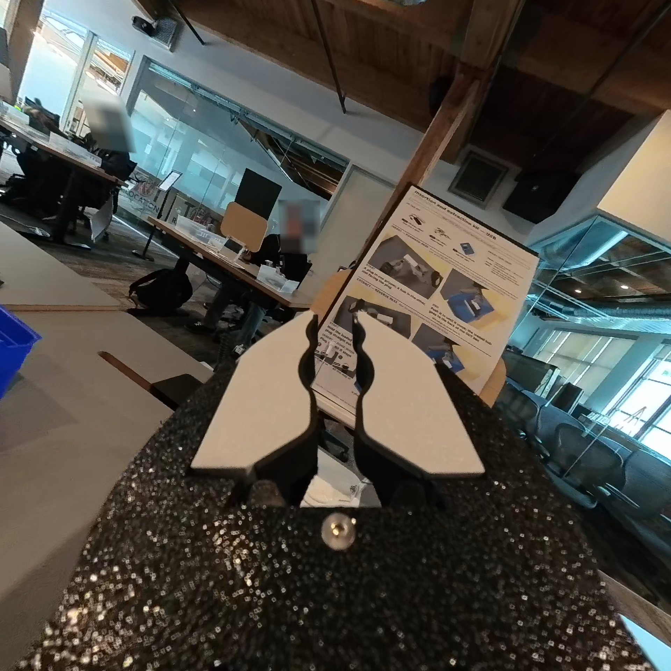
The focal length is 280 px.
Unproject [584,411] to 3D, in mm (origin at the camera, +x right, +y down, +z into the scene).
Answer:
(4099, 1244, 4628)

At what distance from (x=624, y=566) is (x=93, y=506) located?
13.882ft

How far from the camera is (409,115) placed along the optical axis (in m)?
3.468

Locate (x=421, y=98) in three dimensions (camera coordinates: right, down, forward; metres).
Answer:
(1.043, -2.883, 3.422)

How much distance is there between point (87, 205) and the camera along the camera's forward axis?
2.829 m

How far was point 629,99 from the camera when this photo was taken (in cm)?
204.0

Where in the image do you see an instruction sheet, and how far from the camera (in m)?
[428, 297], 0.484 m

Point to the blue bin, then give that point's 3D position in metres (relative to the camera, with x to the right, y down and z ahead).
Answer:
[14,348], at (-0.376, 0.016, 0.330)

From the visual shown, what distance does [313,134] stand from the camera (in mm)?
3843

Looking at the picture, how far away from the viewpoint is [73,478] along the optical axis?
1.063 ft

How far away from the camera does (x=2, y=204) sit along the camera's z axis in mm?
2751

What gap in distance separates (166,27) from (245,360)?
6.570 metres

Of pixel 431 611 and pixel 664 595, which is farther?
pixel 664 595

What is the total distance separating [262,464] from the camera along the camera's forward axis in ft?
0.211

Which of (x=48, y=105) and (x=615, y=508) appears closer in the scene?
(x=615, y=508)

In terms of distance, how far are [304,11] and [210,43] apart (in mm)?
1682

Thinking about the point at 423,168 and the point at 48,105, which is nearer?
the point at 423,168

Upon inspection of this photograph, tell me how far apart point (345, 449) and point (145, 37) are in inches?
256.06

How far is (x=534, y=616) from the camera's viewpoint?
0.041 metres
